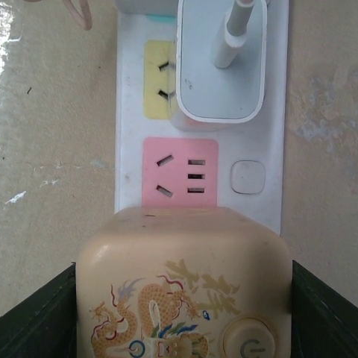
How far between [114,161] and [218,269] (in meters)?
0.102

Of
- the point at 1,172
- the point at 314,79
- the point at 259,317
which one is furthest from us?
the point at 314,79

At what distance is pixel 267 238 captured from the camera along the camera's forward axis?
0.082 metres

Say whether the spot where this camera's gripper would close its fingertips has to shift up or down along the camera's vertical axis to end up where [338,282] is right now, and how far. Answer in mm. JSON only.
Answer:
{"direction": "down", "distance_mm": 35}

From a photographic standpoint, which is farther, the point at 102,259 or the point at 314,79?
the point at 314,79

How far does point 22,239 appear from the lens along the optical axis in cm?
15.3

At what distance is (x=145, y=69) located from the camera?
0.540ft

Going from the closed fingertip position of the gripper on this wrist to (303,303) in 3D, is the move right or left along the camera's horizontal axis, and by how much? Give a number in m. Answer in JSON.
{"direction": "right", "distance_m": 0.030}

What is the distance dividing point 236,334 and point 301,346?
0.022 meters

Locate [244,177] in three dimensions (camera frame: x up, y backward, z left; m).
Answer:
(0.001, -0.175, -0.039)

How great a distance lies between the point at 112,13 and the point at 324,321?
17.3 centimetres

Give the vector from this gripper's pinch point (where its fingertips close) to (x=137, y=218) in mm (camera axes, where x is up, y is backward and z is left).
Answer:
(18, -13, 18)

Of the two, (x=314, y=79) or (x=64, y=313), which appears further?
(x=314, y=79)

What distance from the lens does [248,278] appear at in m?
0.079

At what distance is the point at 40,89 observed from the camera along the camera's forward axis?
0.508ft

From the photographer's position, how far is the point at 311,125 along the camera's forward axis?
18.4 centimetres

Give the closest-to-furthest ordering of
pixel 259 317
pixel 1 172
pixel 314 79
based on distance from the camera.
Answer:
pixel 259 317, pixel 1 172, pixel 314 79

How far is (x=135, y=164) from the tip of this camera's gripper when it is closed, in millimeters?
84

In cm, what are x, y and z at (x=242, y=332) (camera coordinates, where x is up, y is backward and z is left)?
(-3.3, -6.2, -1.4)

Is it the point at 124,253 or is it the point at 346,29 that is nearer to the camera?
the point at 124,253

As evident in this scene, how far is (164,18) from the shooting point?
0.167 metres

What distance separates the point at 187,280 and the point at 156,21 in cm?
14.7

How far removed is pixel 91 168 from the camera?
0.160m

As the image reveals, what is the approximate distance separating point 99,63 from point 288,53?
116mm

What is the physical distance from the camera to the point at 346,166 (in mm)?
189

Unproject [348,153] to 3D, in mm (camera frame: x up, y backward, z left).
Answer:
(17, -189, -111)
